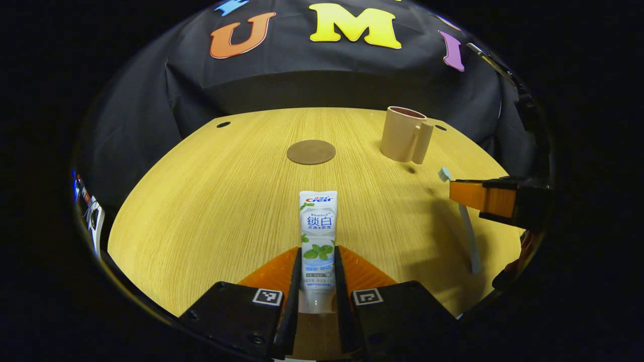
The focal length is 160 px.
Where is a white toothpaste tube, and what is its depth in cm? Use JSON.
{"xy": [317, 236], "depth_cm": 12.9}
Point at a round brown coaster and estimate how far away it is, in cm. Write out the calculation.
Pixel: (311, 152)
Edge pixels: (286, 152), (335, 152)
Span in pixels = 335 - 286 = 49 px
True span ≈ 8.5 cm
Depth = focal length * true span / span in pixels = 160 * 8.5 / 49 = 27.8 cm
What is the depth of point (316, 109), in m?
0.470
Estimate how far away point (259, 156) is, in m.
0.261
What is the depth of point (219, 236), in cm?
14.6
